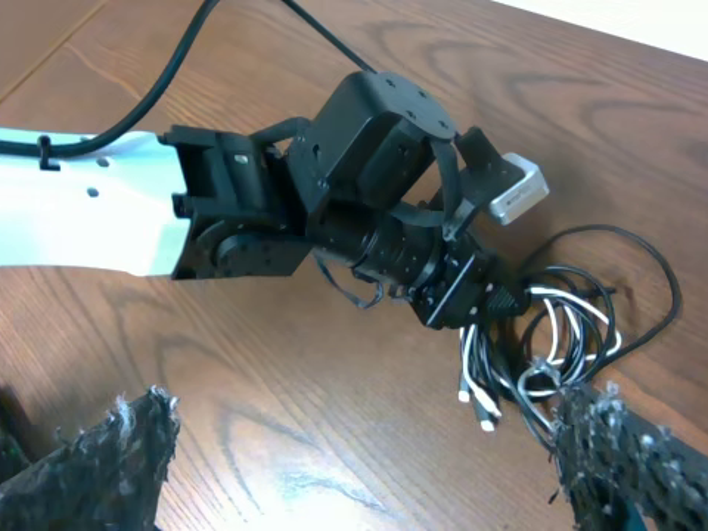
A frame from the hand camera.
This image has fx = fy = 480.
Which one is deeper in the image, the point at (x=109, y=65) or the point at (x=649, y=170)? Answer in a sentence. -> Measured from the camera, the farther of the point at (x=649, y=170) and the point at (x=109, y=65) is the point at (x=109, y=65).
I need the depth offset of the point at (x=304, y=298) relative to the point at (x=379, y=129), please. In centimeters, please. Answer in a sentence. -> Behind the point at (x=379, y=129), at a greater camera distance, sits the point at (x=304, y=298), by 24.1 centimetres.
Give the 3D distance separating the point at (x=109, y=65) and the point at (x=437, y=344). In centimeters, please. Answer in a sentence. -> The distance of the point at (x=109, y=65) from the point at (x=437, y=344) is about 68.7 centimetres.
